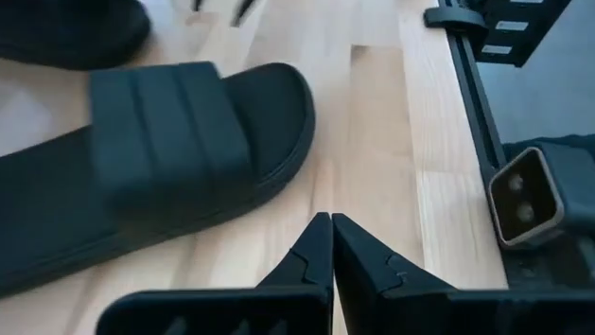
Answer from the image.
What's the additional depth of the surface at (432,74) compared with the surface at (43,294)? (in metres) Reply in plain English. Depth-wise, the surface at (432,74) exceeds the surface at (43,294) by 0.098m.
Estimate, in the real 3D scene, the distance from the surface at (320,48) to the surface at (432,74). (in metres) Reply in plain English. The surface at (320,48) and the surface at (432,74) are 0.105m apart.
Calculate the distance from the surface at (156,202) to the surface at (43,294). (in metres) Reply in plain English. In the real scene, the surface at (156,202) and the surface at (43,294) are separated by 0.088m, point to point.
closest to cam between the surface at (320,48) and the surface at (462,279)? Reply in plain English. In the depth comparison of the surface at (320,48) and the surface at (462,279), the closer one is the surface at (462,279).
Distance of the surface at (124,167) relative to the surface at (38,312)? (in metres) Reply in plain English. From the surface at (38,312) to the surface at (124,167) it is 0.095m.
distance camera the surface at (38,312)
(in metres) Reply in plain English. The surface at (38,312) is at a depth of 0.163m.
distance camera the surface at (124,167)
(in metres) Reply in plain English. The camera is separated from the surface at (124,167) by 0.150m.
